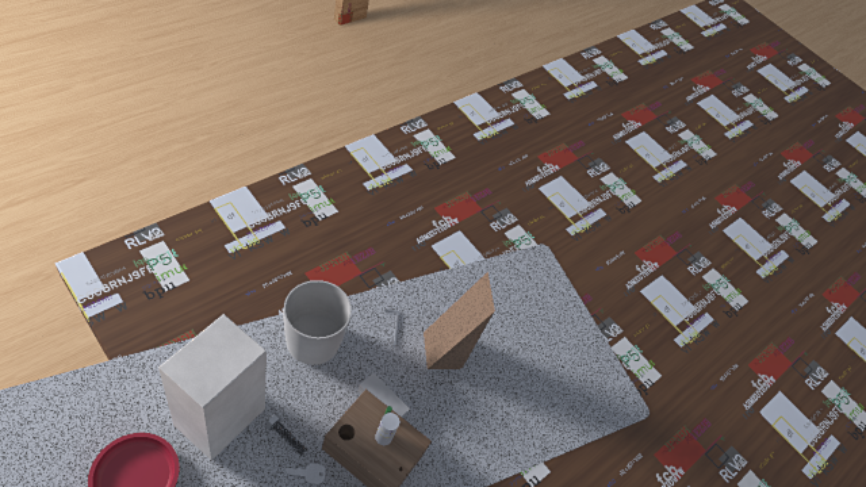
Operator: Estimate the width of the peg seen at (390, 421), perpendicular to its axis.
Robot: Around 0.017 m
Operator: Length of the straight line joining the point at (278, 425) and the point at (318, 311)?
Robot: Around 0.137 m
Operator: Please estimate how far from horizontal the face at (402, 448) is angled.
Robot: Around 0 deg
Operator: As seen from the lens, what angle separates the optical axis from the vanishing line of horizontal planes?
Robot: Around 52 deg
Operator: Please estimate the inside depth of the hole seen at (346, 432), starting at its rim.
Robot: Around 0.028 m
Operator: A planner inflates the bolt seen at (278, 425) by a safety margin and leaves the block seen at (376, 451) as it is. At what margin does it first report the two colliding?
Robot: Around 0.014 m
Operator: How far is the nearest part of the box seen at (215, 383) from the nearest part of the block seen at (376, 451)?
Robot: Around 0.073 m
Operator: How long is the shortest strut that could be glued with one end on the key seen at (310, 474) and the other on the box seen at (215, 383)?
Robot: Around 0.059 m
